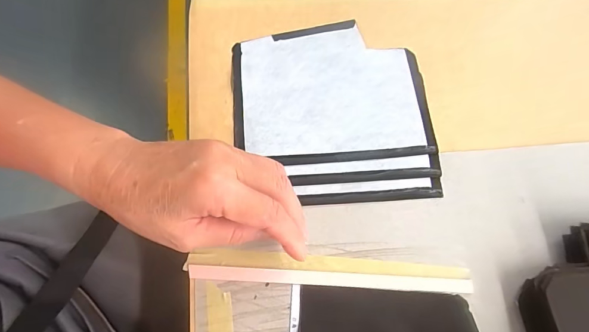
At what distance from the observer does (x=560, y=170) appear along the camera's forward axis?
0.296m

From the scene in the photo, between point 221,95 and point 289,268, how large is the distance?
0.162 metres

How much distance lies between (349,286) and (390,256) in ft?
0.134

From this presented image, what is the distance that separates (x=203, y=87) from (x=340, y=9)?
15.3cm

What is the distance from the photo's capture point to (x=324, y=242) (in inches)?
10.84

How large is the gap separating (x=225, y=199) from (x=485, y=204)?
22.0 centimetres

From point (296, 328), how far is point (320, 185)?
0.363ft

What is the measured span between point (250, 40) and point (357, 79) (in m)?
0.109

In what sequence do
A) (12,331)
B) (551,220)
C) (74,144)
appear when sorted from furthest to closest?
(551,220) → (12,331) → (74,144)

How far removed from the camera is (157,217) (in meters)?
0.211

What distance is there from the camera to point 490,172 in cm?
29.7

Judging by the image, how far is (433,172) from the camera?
0.291 meters

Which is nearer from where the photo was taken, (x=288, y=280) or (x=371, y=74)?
(x=288, y=280)

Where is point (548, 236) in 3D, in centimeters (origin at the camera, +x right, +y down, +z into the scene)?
(20.6, 5.7, 27.9)

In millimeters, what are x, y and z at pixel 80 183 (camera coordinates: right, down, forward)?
(-135, 11, 217)

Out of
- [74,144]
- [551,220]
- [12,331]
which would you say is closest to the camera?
[74,144]

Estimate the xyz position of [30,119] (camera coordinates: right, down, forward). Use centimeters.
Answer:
(-17.4, -3.1, 22.6)

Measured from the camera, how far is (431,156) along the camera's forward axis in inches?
11.58

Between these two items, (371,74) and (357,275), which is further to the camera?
(371,74)

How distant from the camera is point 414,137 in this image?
0.300m

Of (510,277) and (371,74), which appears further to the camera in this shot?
(371,74)

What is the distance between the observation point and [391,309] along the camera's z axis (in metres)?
0.256

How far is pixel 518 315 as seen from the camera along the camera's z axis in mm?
263
